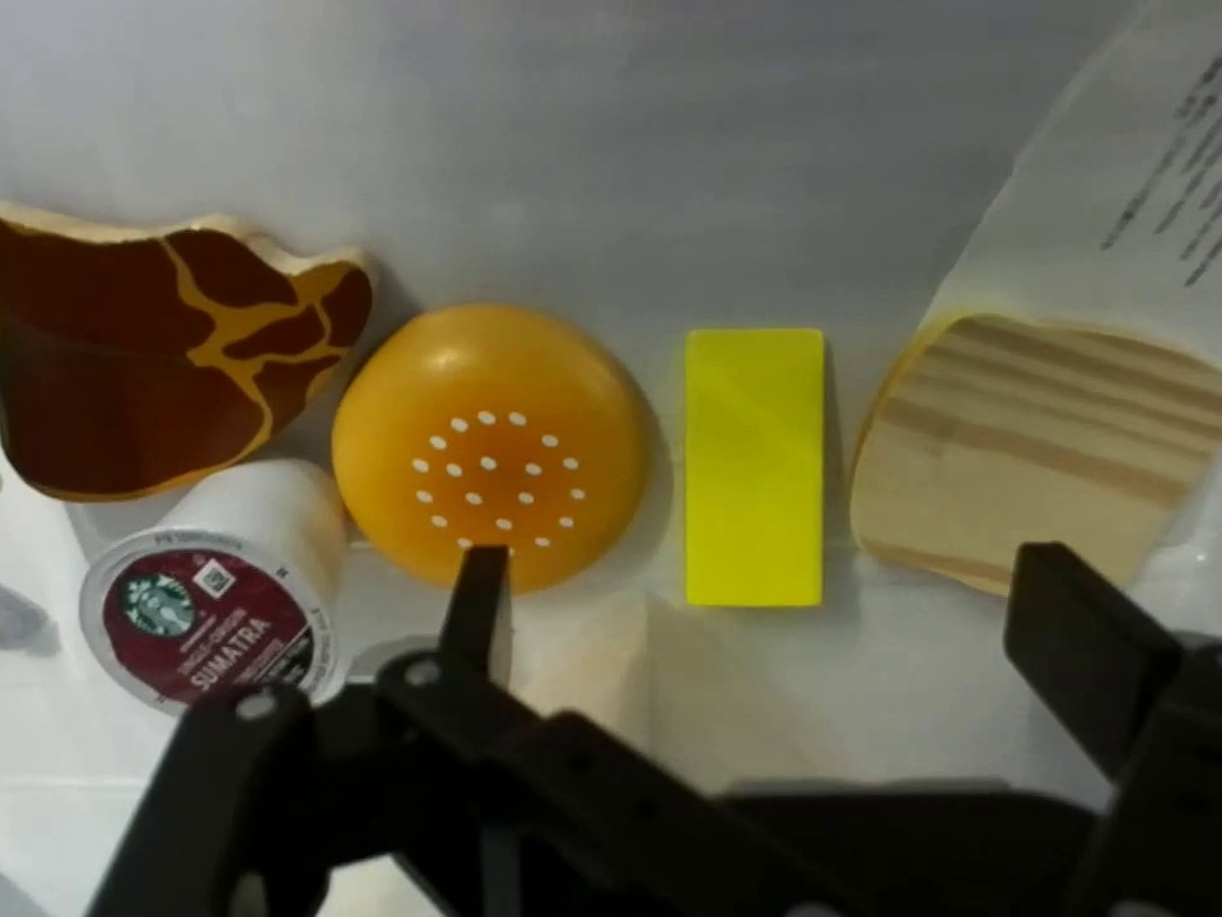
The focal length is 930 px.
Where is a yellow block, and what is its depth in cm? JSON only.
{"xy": [754, 371], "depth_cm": 20.2}
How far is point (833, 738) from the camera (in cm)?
26.3
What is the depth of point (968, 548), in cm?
21.5
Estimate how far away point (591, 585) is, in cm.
24.1
